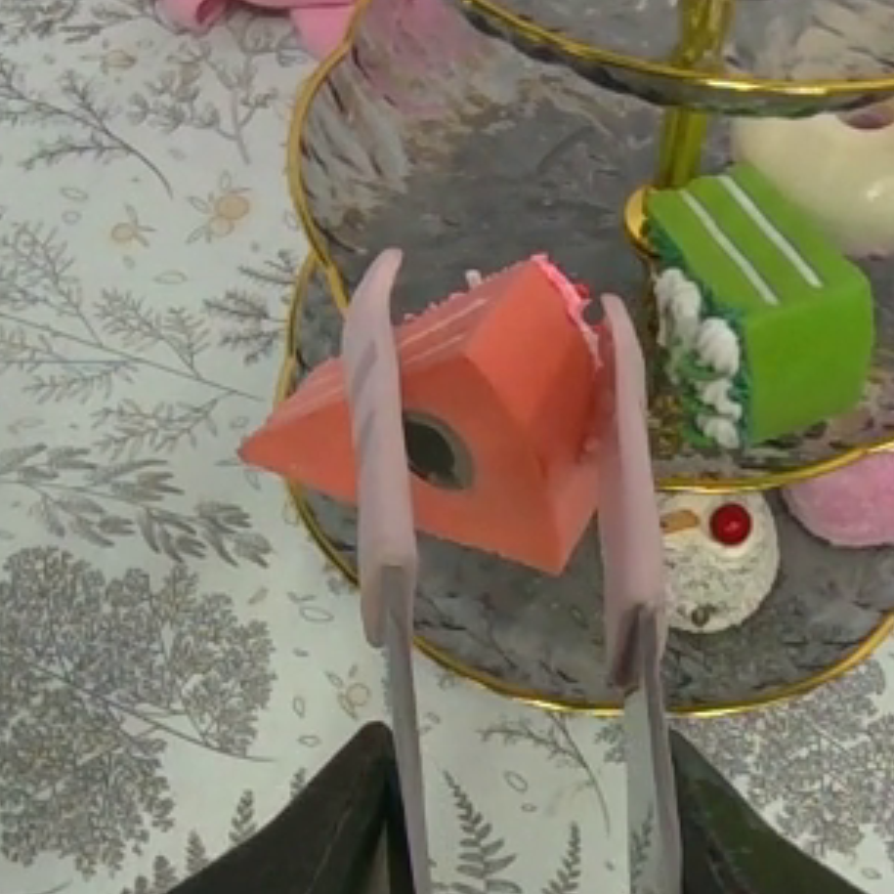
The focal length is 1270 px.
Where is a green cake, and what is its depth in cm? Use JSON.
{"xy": [763, 297], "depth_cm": 28.1}
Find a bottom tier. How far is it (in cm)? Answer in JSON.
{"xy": [505, 619], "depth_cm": 42.2}
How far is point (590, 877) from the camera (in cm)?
39.1
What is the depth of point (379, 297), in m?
0.16
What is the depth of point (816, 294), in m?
0.28
